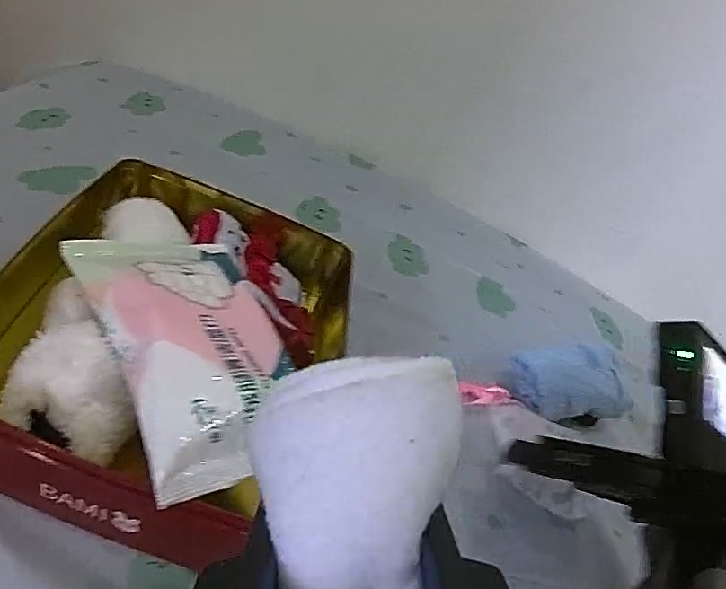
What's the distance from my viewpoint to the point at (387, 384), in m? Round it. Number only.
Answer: 0.10
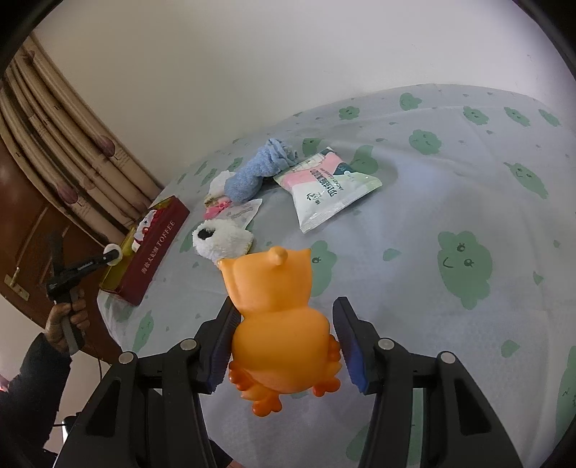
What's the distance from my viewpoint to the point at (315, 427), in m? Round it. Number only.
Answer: 0.11
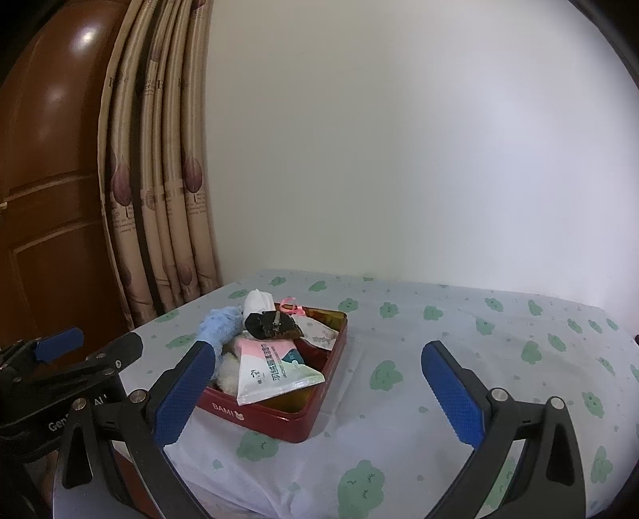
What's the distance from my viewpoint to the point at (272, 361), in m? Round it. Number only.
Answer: 0.25
